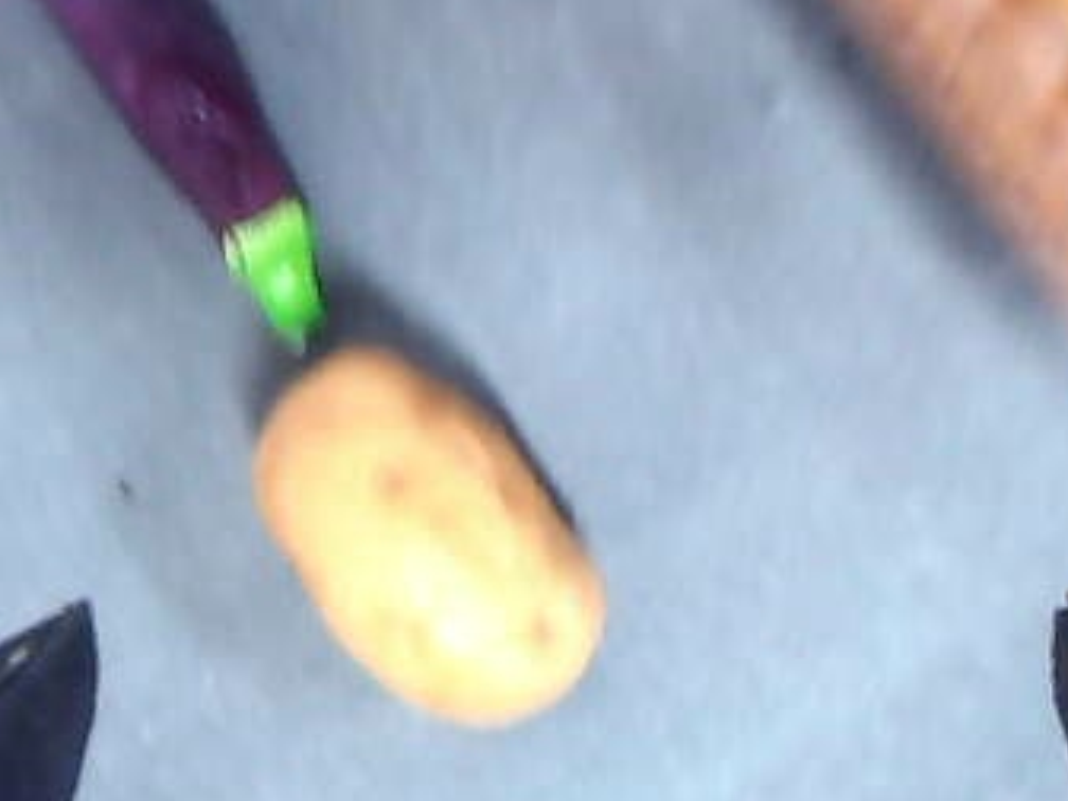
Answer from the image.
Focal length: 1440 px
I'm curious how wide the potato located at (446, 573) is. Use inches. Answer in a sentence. The estimated width of the potato located at (446, 573) is 2.2 in.
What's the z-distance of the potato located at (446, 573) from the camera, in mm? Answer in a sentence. The potato located at (446, 573) lies at roughly 314 mm from the camera.
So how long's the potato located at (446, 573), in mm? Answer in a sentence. Physically, the potato located at (446, 573) is about 93 mm in length.
